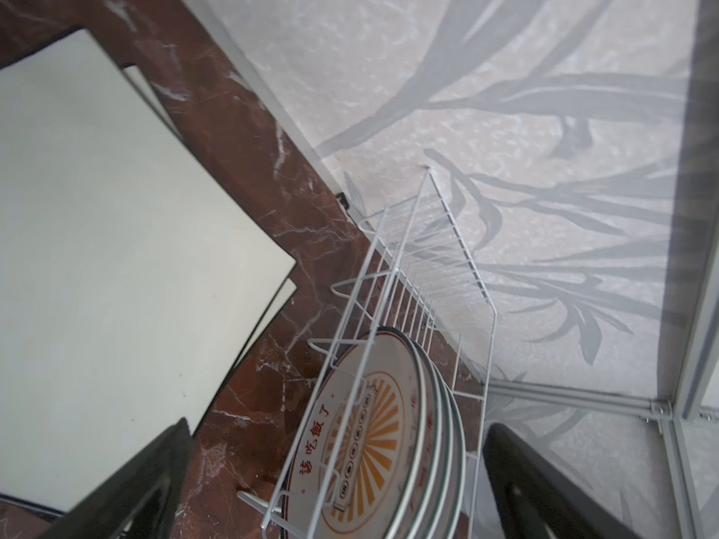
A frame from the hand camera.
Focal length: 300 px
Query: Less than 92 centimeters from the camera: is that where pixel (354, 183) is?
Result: Yes
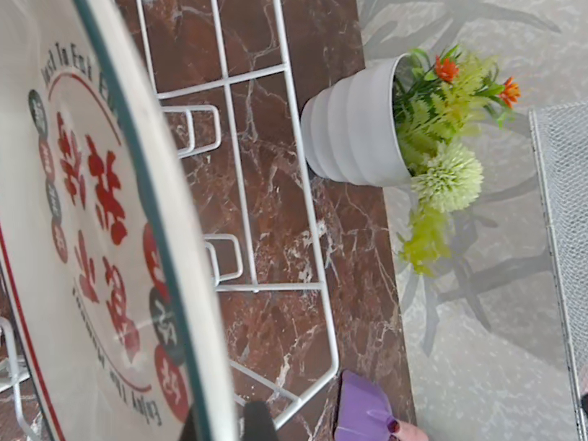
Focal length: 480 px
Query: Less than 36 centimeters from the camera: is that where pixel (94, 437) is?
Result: Yes
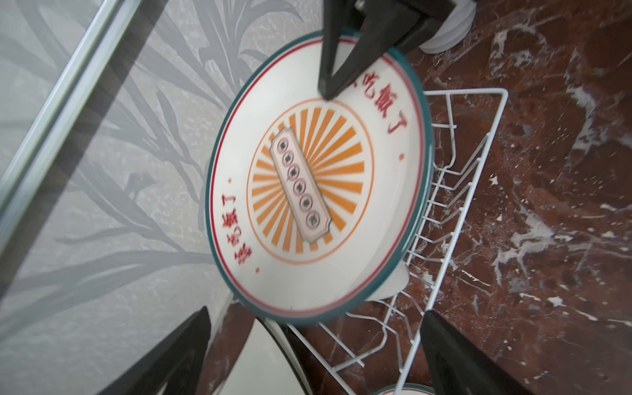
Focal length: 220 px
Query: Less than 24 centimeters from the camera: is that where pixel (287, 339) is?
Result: No
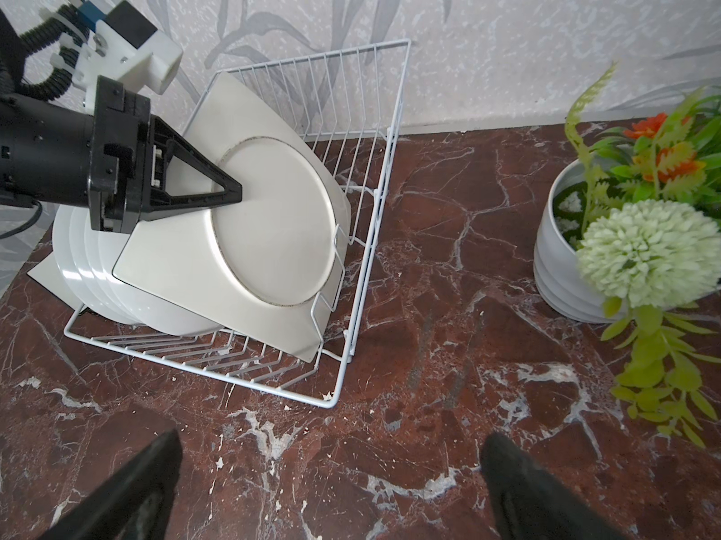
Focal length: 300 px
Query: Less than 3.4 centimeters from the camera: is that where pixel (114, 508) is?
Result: No
